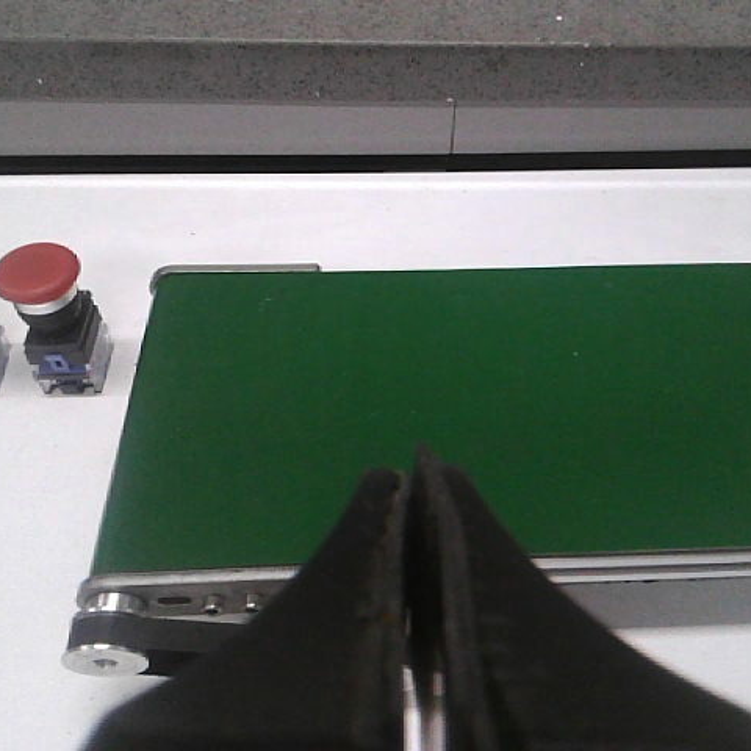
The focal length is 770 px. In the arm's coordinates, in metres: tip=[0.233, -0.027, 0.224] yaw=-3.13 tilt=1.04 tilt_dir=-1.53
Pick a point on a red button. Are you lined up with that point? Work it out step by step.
Red button: at (35, 274)
Where the gripper would land if lowered vertically: below the image
Offset right in the image ≈ -0.171 m
Offset up in the image ≈ 0.198 m
Image right, in the arm's axes = (cos(yaw), sin(yaw)) = (cos(-3.13), sin(-3.13)) = (-1.000, -0.012)
Image up, in the arm's axes = (-sin(yaw), cos(yaw)) = (0.012, -1.000)
Move = offset right × image right + offset up × image up = -0.171 × (-1.000, -0.012) + 0.198 × (0.012, -1.000) = (0.173, -0.196) m
Target = tip + move = (0.233, -0.027) + (0.173, -0.196) = (0.406, -0.223) m
Distance to move = √(0.173² + (-0.196)²) = 0.261 m
Lined up (within 0.02 m)? 0.261 ≥ 0.02, so no
